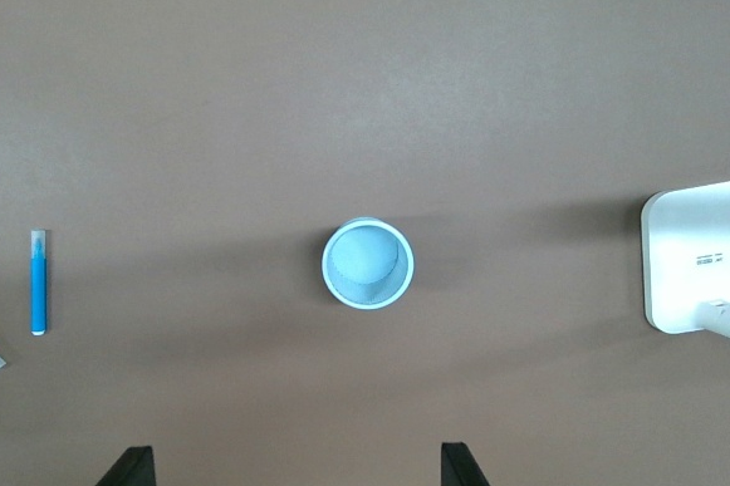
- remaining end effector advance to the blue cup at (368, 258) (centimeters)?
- 41.5 centimeters.
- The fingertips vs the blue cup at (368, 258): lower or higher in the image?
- Lower.
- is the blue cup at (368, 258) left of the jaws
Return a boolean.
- False
